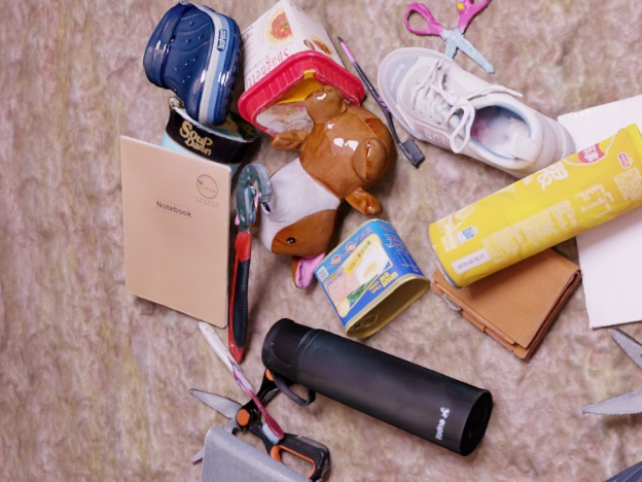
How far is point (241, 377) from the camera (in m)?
1.072
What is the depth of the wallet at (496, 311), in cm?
92.9
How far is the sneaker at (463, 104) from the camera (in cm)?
93.3
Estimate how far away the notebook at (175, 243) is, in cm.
109.4
